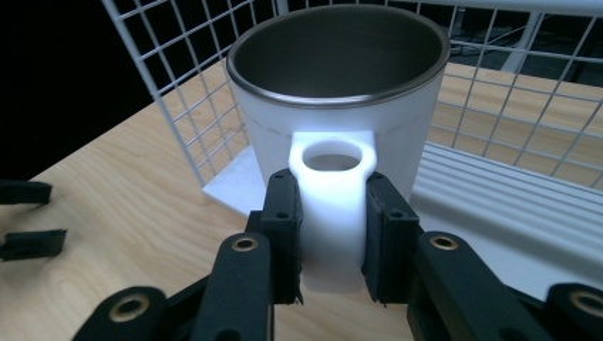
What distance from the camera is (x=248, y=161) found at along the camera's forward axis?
1.013 ft

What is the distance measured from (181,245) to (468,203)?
0.240 meters

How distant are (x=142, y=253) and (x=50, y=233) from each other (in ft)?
0.261

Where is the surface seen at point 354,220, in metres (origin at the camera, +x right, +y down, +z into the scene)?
(0.014, 0.014, 0.083)

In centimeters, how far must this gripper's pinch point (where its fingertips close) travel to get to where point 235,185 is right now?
18.8

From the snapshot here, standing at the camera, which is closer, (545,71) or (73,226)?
(73,226)

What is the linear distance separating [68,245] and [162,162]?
118 mm

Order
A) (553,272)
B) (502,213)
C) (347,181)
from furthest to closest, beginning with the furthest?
(502,213) → (553,272) → (347,181)

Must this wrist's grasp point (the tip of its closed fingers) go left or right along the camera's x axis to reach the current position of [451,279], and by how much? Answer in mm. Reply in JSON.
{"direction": "right", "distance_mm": 19}

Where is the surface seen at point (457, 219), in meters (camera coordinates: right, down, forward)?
(0.118, 0.037, 0.232)

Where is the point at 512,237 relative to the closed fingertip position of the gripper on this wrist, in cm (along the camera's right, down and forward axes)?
(14.0, 4.1, 10.3)

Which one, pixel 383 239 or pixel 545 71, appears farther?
pixel 545 71

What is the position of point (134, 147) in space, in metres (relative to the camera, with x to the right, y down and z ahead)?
(-0.206, -0.029, 0.380)

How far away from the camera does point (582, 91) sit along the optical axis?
34.7 cm

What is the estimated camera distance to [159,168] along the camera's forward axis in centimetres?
34.5

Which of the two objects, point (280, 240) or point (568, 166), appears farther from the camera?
point (568, 166)

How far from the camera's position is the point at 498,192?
24.4cm

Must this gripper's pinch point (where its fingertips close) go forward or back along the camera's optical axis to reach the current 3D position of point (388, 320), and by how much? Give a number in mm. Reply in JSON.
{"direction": "forward", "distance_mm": 92}

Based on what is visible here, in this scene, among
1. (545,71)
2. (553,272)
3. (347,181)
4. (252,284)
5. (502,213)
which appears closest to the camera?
(252,284)

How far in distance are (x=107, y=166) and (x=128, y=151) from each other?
3.0cm

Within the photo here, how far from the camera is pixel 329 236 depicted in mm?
84

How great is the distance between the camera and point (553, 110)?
0.335 metres

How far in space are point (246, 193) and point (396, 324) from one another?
0.515 ft

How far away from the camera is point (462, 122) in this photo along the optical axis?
33.0 centimetres

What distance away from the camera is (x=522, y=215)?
226mm

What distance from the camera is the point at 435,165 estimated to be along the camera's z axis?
0.272 m

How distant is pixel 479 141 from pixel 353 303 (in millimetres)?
209
